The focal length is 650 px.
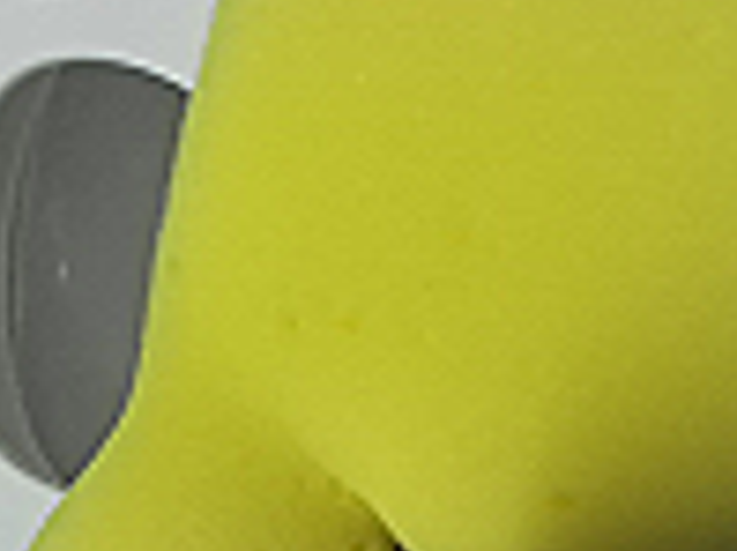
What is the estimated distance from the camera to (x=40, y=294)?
0.45 metres

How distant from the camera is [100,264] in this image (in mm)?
459

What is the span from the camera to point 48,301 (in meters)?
0.45

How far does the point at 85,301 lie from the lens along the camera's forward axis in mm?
457

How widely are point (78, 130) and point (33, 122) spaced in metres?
0.03

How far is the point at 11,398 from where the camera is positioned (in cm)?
41.2

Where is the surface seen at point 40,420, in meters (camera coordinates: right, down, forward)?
(-0.214, 0.095, 0.418)

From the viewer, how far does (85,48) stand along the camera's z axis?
0.31 metres

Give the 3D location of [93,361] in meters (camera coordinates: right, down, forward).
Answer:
(-0.193, 0.060, 0.449)

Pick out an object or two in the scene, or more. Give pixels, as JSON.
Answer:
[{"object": "sponge", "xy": [576, 249]}]

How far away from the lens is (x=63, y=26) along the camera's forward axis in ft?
1.05

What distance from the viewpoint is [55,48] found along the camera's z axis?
1.068ft
